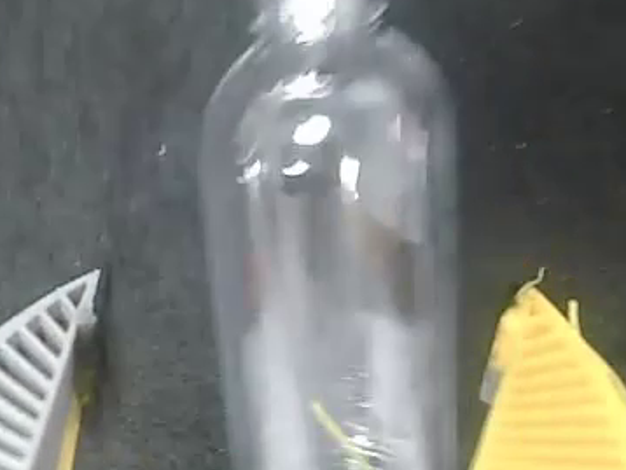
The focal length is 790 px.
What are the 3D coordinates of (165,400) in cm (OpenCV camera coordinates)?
(-3.3, 3.7, 17.7)

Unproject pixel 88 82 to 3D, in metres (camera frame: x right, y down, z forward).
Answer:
(-0.044, -0.030, 0.151)

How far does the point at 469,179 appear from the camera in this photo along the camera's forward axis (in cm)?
15.8

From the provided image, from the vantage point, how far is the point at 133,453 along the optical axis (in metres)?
0.182

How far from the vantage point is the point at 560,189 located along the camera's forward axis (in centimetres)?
16.0

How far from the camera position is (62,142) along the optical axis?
0.156 metres

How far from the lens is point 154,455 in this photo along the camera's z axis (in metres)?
0.182

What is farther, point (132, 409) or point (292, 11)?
point (132, 409)

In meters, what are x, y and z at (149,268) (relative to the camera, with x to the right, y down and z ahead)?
(-0.034, 0.007, 0.166)

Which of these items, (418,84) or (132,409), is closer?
(418,84)

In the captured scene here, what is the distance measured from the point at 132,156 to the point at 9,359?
61 millimetres

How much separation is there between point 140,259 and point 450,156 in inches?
2.59

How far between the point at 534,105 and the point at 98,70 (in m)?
0.082

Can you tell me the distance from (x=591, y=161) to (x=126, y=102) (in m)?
0.089

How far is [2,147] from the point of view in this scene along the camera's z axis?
0.512ft

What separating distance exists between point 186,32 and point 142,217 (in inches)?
1.55

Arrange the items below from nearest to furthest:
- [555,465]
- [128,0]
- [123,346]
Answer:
[555,465] → [128,0] → [123,346]

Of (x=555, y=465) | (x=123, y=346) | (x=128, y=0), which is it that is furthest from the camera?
(x=123, y=346)

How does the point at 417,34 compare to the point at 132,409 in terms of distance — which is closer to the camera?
the point at 417,34

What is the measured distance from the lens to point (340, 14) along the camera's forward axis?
0.145 m

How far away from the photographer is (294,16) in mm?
146

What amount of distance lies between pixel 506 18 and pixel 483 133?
0.021 m

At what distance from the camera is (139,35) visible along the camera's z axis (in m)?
0.148
